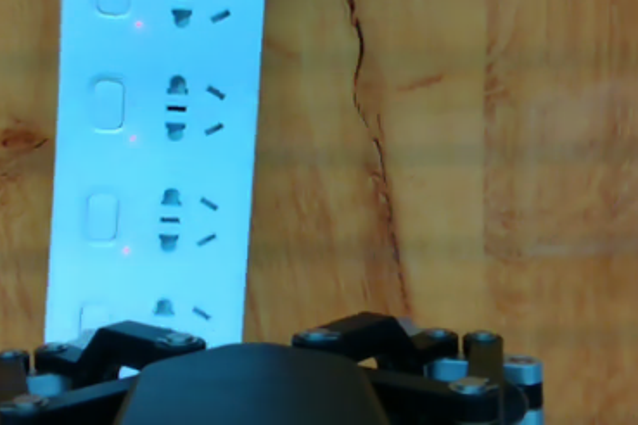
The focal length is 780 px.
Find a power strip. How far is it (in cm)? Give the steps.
Position in the image: (184, 237)
Opposite edges: (59, 92), (256, 101)
Apparent size = √((256 - 59)² + (101 - 92)²) = 197 px
Actual size ≈ 7.1 cm
Distance = focal length · actual size / apparent size = 780 · 7.1 / 197 = 28.1 cm
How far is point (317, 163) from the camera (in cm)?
34.9
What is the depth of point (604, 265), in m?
0.367
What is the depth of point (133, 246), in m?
0.285
